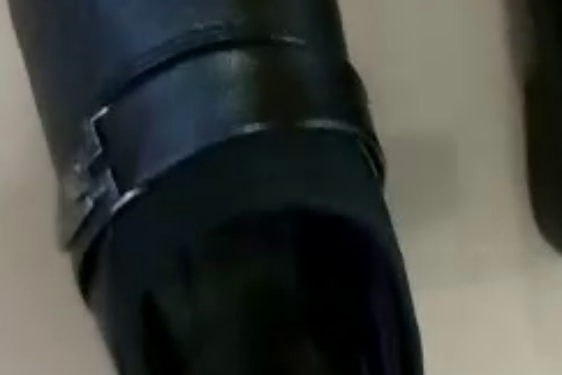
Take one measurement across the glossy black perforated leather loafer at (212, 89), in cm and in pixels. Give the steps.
Physical span ≈ 7.8 cm
Edges: (45, 130), (348, 56)
Span in pixels = √((348 - 45)² + (130 - 56)²) = 312 px
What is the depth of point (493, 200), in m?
0.29
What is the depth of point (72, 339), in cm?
26.3
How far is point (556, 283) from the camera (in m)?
0.31
